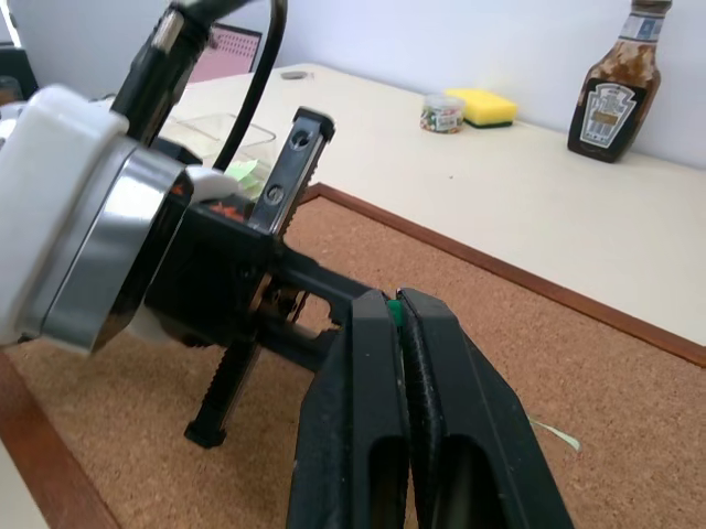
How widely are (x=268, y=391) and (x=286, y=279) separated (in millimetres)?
105

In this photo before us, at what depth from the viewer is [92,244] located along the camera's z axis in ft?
0.272

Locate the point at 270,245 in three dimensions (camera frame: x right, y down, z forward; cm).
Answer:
(-2.0, -0.5, 11.4)

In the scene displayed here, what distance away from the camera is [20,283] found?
83 millimetres

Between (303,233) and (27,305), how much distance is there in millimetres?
269

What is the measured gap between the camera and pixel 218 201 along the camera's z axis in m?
0.113

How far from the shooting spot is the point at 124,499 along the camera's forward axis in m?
0.174

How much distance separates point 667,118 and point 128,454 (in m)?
0.657

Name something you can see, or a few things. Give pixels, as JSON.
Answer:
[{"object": "green-headed pushpin", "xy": [394, 309]}]

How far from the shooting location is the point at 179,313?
0.109 meters

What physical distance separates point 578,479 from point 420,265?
0.169m

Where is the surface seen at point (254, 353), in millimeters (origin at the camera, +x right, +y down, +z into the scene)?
(-35, 33, 161)

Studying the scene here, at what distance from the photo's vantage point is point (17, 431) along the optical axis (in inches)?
7.77

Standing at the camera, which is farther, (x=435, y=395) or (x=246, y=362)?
(x=246, y=362)

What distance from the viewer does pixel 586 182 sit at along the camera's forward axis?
1.560 feet

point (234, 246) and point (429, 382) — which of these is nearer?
point (429, 382)

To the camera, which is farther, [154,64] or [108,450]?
[108,450]

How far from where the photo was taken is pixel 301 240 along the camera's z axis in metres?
0.341
